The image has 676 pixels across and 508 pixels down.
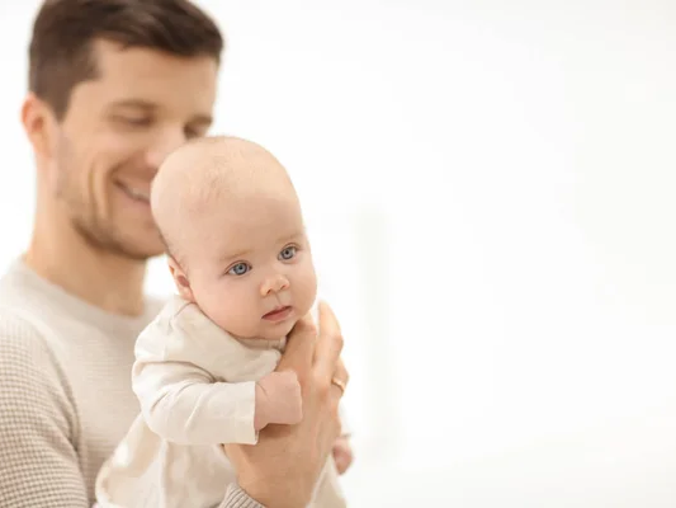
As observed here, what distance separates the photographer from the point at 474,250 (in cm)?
271

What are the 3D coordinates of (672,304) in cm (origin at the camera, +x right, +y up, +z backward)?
(97, -15, -253)

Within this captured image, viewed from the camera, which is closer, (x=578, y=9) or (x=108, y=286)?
(x=108, y=286)

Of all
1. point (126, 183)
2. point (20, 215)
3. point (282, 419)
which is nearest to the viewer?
point (282, 419)

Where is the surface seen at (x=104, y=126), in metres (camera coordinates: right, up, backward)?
(-0.33, 0.18, -1.23)

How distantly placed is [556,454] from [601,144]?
960 millimetres

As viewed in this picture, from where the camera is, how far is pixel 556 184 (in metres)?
2.67

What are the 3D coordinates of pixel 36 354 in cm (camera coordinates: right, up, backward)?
(-38, -13, -109)

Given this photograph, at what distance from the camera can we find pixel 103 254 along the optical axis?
4.37ft

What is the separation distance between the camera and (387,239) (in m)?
2.77

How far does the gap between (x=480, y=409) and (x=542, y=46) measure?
1.13 metres

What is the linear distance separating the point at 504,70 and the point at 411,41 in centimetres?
31

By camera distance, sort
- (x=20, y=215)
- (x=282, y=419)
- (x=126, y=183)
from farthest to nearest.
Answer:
(x=20, y=215), (x=126, y=183), (x=282, y=419)

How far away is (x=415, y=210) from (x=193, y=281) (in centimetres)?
195

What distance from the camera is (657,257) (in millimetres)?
2563

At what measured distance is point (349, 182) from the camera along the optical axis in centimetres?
273

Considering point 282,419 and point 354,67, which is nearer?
point 282,419

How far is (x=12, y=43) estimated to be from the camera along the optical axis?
100 inches

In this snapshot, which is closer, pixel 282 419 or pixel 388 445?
pixel 282 419

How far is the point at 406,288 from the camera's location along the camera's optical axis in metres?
2.76

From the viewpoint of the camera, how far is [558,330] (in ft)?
8.56

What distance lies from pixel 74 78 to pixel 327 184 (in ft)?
4.92

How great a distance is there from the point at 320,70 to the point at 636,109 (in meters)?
0.97
